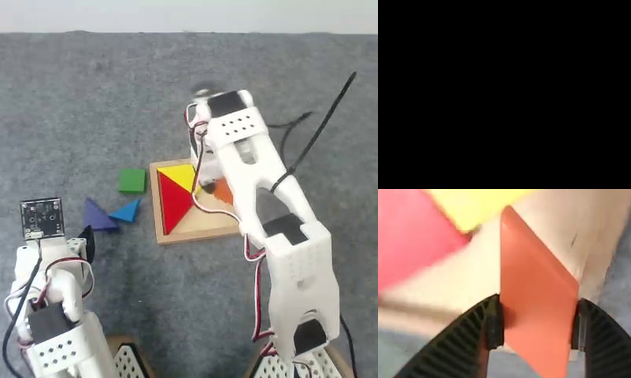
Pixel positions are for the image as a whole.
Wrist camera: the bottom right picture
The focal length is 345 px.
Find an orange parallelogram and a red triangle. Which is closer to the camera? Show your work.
Orange parallelogram: pixel (535, 292), depth ≈ 11.8 cm
Red triangle: pixel (389, 232), depth ≈ 14.9 cm
Comparison: 11.8 < 14.9
Closer to the camera: orange parallelogram
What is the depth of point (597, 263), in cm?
15.4
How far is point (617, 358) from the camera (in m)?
0.10
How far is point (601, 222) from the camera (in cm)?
14.4
